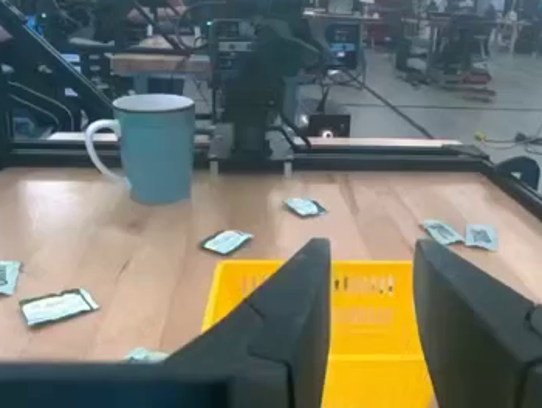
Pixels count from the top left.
<question>Identify whether the end effector should move up or down in the wrist image to point at the Truvia packet at pixel (51, 307).</question>
<answer>down</answer>
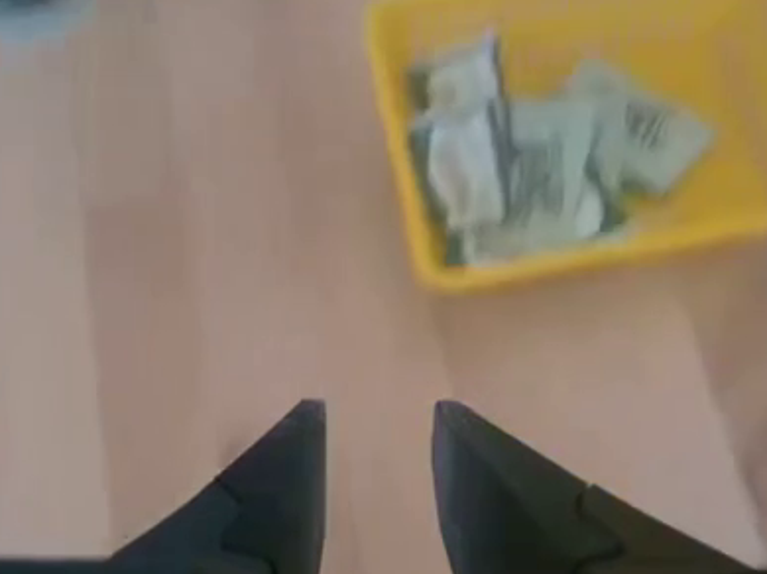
<question>Identify whether the end effector should move up or down in the wrist image to point at the shallow bright yellow plastic tray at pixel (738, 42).</question>
<answer>up</answer>
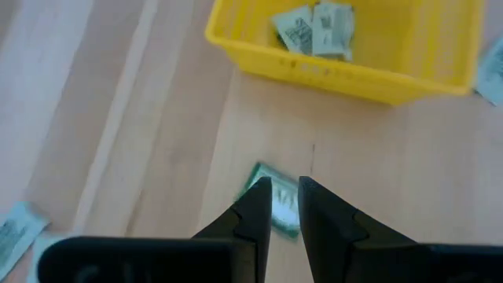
<question>Identify whether the end effector should move up or down in the wrist image to point at the yellow plastic tray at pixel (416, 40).</question>
<answer>up</answer>
